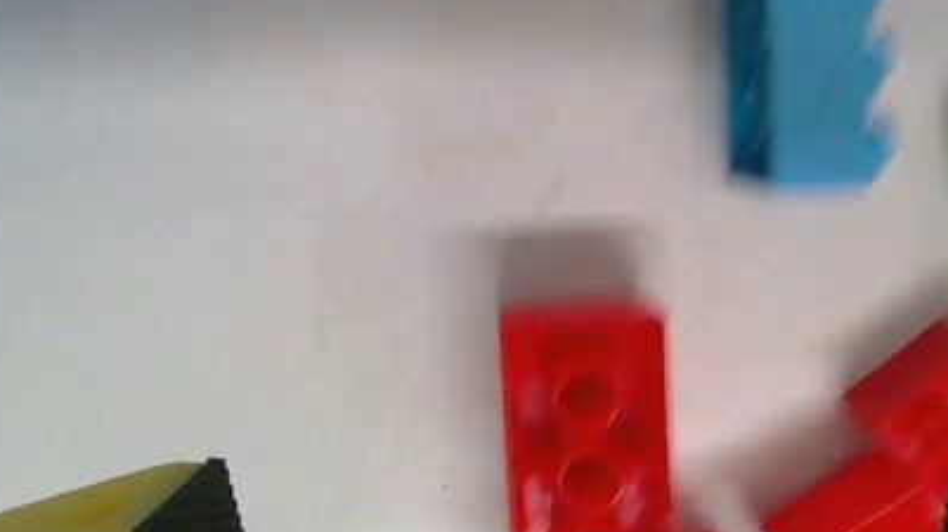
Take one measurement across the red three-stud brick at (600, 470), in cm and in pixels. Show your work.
Actual size ≈ 3.1 cm
Opposite edges: (509, 476), (669, 467)
Size in pixels = √((669 - 509)² + (476 - 467)²) = 160 px
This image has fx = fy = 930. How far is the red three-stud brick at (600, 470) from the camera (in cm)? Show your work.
Distance = focal length · actual size / size in pixels = 930 · 3.1 / 160 = 18.0 cm
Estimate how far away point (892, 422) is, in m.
0.186
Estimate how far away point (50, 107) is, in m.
0.183
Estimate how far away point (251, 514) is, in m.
0.191
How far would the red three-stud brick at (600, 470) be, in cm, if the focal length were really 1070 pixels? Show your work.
Distance = focal length · actual size / size in pixels = 1070 · 3.1 / 160 = 20.7 cm
